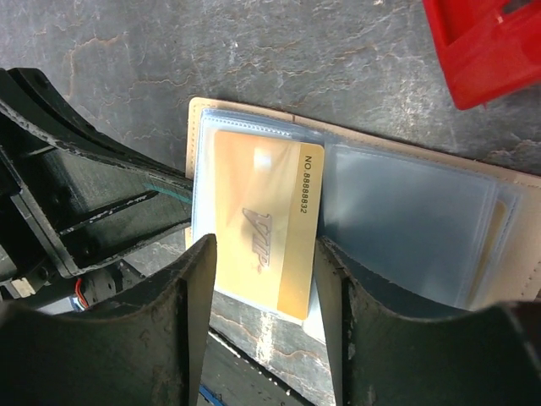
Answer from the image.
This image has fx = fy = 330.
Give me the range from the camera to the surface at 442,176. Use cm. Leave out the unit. 11.5
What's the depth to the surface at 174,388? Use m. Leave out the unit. 0.080
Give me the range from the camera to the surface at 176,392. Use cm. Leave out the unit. 8.2
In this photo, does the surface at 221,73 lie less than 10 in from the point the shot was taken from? yes
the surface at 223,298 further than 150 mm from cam yes
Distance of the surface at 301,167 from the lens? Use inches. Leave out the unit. 5.5
